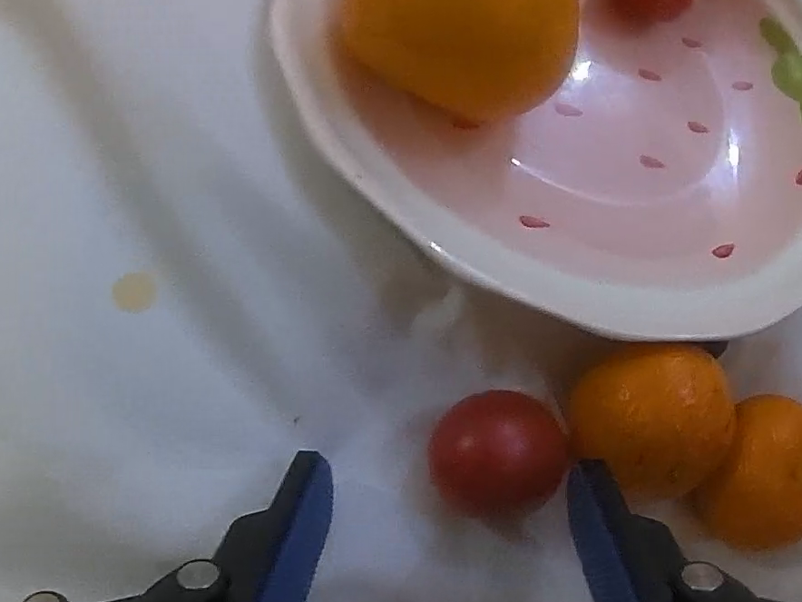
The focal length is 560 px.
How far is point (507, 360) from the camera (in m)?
0.140
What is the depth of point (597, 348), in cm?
14.3
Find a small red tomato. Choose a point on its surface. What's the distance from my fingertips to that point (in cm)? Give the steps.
Where the fingertips would meet: pixel (447, 473), depth ~ 13.1 cm
Small red tomato: pixel (497, 450), depth ~ 11.8 cm
Ahead = object depth - fingertip depth = 11.8 - 13.1 = -1.3 cm
Right of the fingertips ~ 1.1 cm
Down from the fingertips ~ -0.8 cm
Straight-line distance = sqrt(ahead**2 + right**2 + down**2) = sqrt((-1.3)**2 + 1.1**2 + (-0.8)**2) = 1.9 cm
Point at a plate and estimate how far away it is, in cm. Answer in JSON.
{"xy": [673, 196], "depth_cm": 16.1}
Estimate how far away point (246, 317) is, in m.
0.124
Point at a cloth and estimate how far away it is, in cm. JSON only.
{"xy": [124, 287], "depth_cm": 11.7}
